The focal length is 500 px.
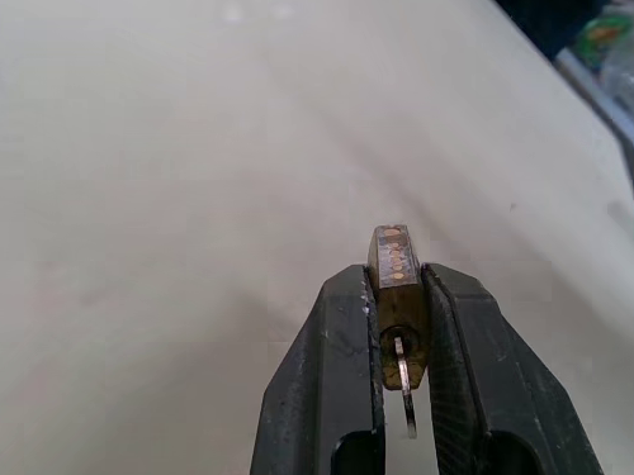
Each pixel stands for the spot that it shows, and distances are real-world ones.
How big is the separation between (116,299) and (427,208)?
12.1 cm

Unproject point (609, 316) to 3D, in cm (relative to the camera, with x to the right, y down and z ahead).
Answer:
(14.2, 3.8, 23.3)

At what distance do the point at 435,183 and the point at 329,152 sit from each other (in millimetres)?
57

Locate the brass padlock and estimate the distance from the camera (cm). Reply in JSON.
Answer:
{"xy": [397, 297], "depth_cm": 9.1}

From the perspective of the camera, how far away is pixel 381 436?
61 mm

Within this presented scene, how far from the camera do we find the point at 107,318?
0.091 m

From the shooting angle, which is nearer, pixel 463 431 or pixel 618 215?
pixel 463 431

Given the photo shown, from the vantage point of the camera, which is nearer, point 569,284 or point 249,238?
point 249,238

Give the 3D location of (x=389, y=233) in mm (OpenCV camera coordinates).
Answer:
(17, -1, 119)

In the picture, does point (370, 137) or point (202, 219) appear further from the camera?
point (370, 137)

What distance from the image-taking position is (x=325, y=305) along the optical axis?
3.11 inches

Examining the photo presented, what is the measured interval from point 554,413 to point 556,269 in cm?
18.0

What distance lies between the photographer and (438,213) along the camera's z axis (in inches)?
7.33

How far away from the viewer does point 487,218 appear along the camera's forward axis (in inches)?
8.27

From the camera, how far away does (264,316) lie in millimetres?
103

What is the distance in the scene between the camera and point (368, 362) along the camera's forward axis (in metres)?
0.068

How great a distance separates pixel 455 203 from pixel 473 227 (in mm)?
12

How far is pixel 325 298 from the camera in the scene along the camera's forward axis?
81 mm
